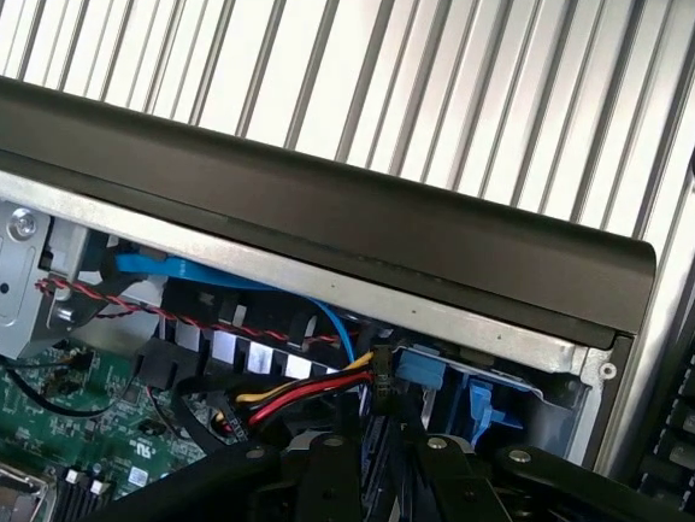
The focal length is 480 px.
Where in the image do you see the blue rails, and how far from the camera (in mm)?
(436, 374), 164 mm

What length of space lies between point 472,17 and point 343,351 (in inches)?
10.13

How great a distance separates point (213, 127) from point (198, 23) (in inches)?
3.32

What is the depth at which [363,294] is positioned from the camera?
16.0 centimetres

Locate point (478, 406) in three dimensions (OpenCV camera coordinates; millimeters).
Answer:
(50, 56, 181)

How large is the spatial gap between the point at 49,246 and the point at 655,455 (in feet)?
1.22

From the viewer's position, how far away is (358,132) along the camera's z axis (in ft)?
1.13

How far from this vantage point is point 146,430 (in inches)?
12.78

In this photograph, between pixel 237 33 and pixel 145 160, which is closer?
pixel 145 160

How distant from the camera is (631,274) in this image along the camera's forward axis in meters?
0.15

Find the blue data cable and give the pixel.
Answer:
(183, 273)

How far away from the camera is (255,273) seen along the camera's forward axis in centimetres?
16.7

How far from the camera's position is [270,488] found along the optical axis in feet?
0.31

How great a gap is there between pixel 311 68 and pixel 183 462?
0.30 m

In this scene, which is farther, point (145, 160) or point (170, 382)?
point (170, 382)

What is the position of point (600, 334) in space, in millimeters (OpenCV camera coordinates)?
(79, 23, 147)

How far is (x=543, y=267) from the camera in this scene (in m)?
0.15

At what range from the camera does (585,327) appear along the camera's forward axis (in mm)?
148

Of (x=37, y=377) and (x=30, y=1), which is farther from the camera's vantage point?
(x=30, y=1)
